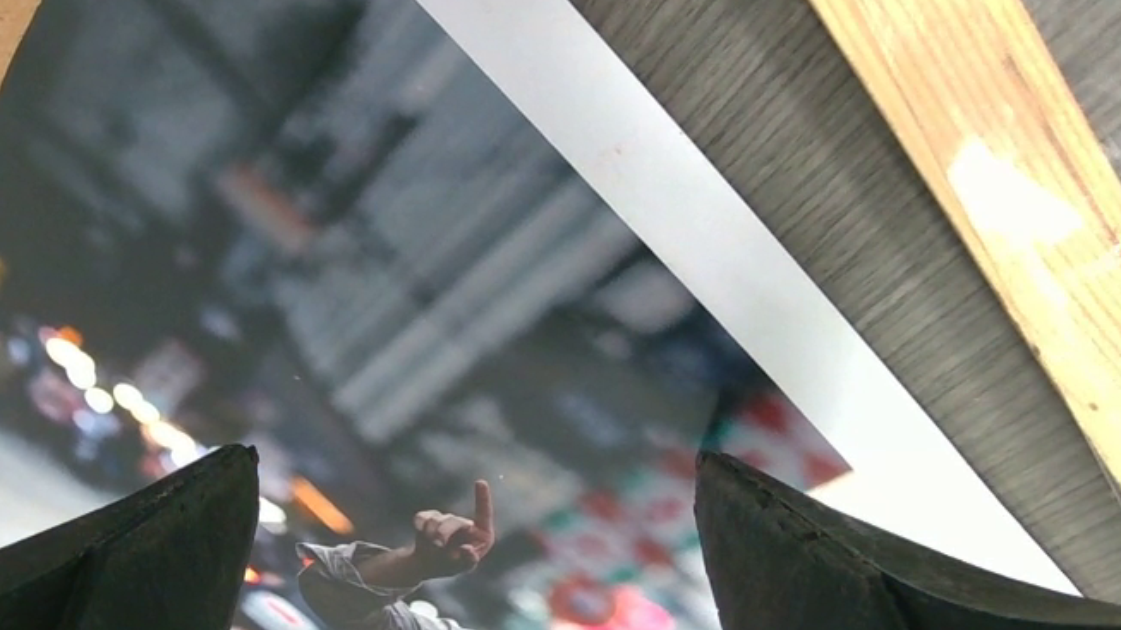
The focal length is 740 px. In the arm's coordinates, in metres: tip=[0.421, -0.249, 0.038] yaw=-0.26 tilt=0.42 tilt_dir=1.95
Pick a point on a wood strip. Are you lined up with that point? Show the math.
Wood strip: at (924, 14)
Where the gripper would land: (490, 425)
Gap right in the picture ≈ 0.062 m
Gap up in the picture ≈ 0.082 m
Picture right, in the arm's axes = (cos(yaw), sin(yaw)) = (cos(-0.26), sin(-0.26)) = (0.966, -0.257)
Picture up, in the arm's axes = (-sin(yaw), cos(yaw)) = (0.257, 0.966)
Move = gap right * picture right + gap up * picture up = 0.062 * (0.966, -0.257) + 0.082 * (0.257, 0.966) = (0.081, 0.063) m
Target = tip + move = (0.421, -0.249) + (0.081, 0.063) = (0.502, -0.186) m
Distance to move = sqrt(0.081^2 + 0.063^2) = 0.103 m
Lined up (within 0.02 m)? 0.103 >= 0.02, so no
